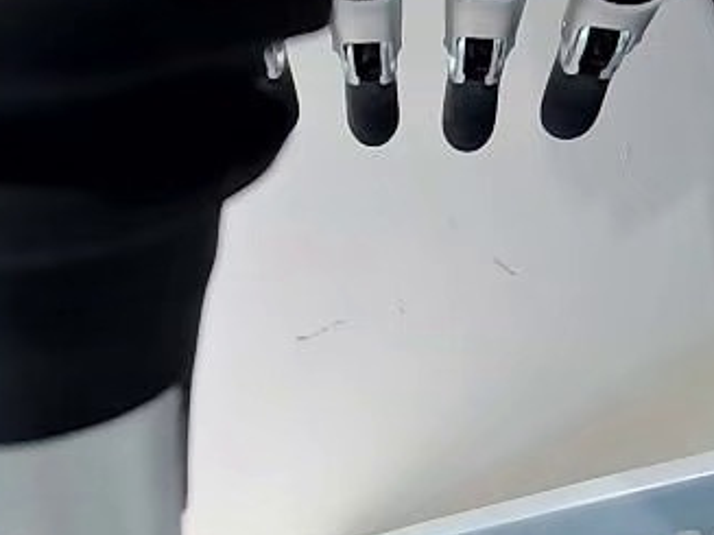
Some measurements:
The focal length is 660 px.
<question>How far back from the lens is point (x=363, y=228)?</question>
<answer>535 mm</answer>
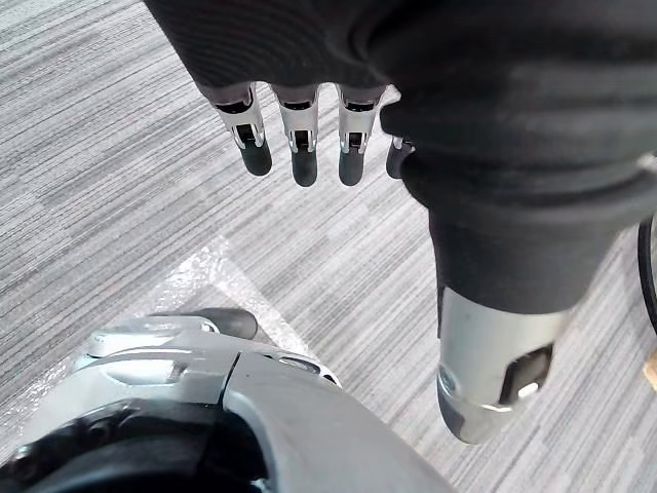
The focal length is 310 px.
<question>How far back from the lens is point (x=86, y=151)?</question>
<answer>508 mm</answer>
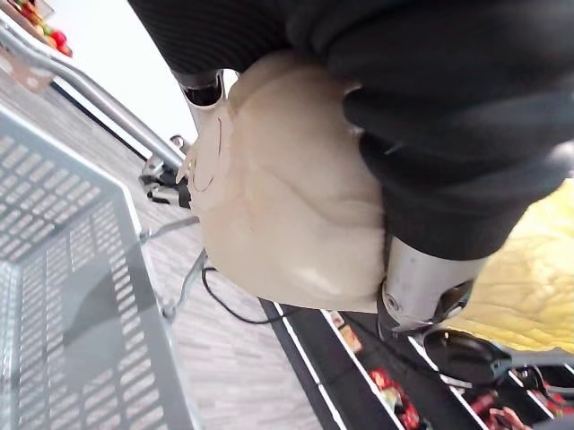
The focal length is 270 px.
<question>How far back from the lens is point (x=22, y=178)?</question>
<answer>276 mm</answer>
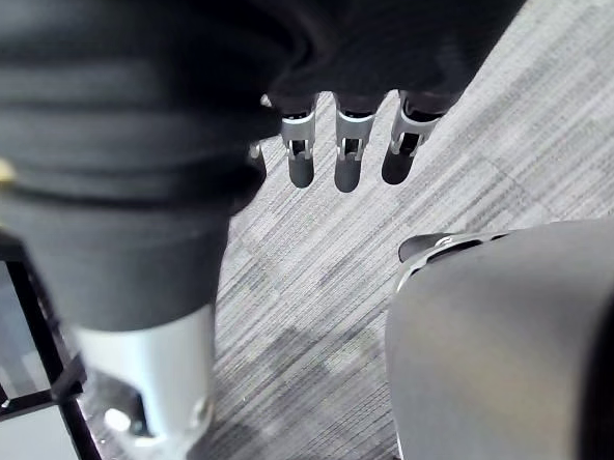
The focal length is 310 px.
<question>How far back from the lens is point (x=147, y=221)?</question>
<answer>56 mm</answer>
